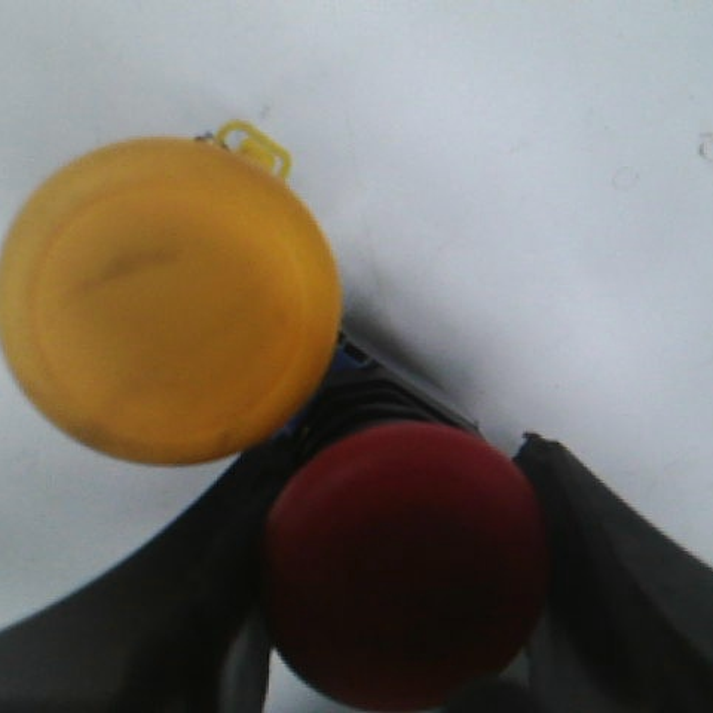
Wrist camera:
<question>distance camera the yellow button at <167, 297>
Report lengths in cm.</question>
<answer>It's about 8.1 cm away.</answer>
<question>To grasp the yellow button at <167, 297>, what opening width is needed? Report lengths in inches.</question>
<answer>About 1.5 in across.</answer>
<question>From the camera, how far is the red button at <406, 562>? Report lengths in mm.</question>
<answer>The red button at <406, 562> sits about 94 mm away.</answer>
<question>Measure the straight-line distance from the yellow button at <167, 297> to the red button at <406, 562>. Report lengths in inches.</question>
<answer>I get 1.8 in.</answer>
